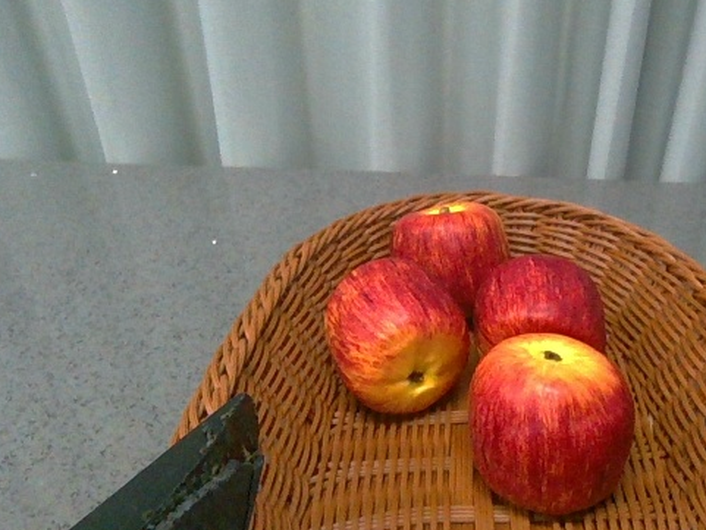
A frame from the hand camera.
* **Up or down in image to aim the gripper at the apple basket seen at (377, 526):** down
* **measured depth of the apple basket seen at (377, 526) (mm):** 241
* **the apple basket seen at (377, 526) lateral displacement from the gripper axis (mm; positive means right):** -35
